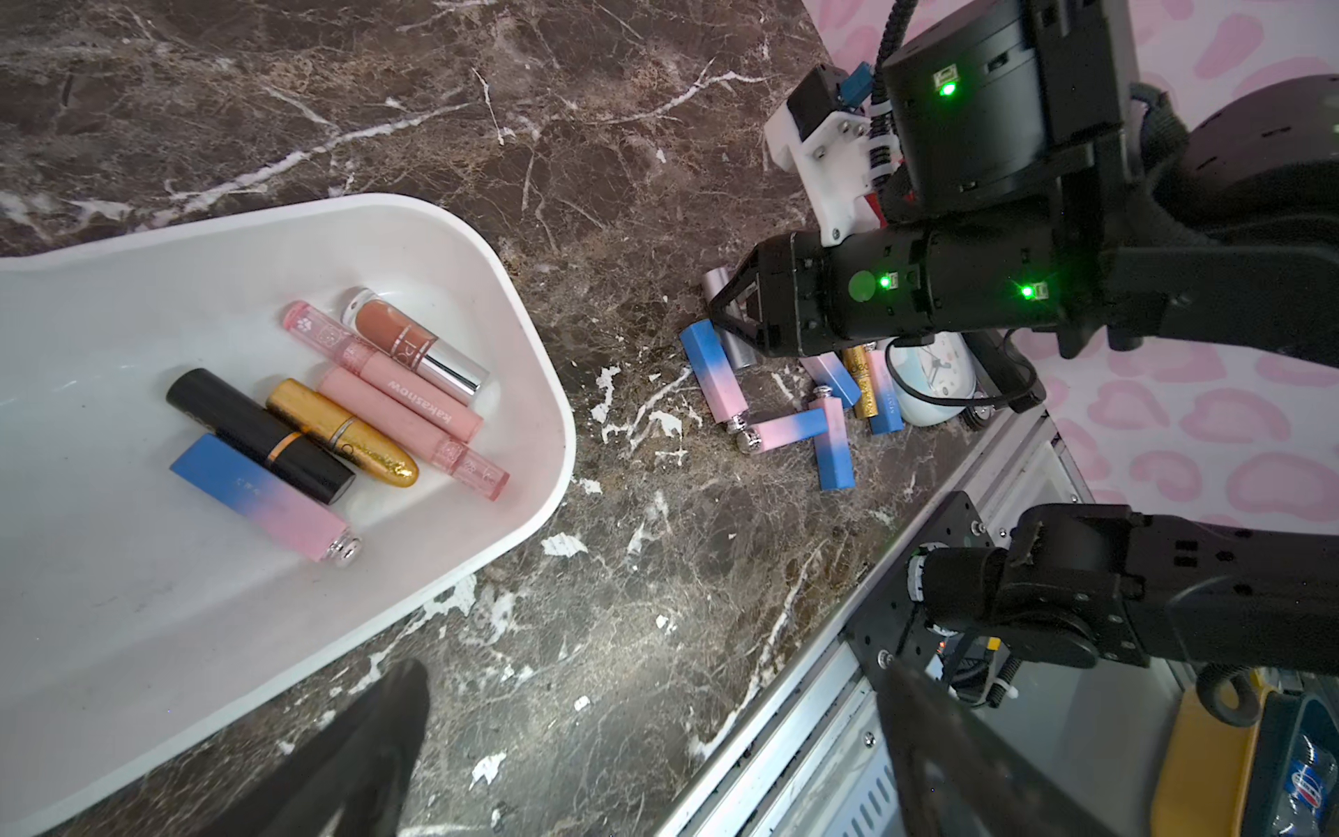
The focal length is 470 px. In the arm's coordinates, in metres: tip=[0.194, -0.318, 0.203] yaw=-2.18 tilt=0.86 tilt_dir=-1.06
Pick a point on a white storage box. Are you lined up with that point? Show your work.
White storage box: at (164, 620)
Where the gripper would land, going straight down: (499, 606)
Gap right in the picture: about -0.139 m
Gap up in the picture: about 0.000 m
Picture right, in the arm's axes = (cos(yaw), sin(yaw)) = (cos(-2.18), sin(-2.18)) = (-0.572, -0.820)
Picture up, in the arm's axes = (-sin(yaw), cos(yaw)) = (0.820, -0.572)
Move = gap right * picture right + gap up * picture up = -0.139 * (-0.572, -0.820) + 0.000 * (0.820, -0.572) = (0.080, 0.114) m
Target = tip + move = (0.194, -0.318) + (0.080, 0.114) = (0.274, -0.204) m
Length of the move = sqrt(0.080^2 + 0.114^2) = 0.139 m
Lined up (within 0.02 m)? 0.139 >= 0.02, so no
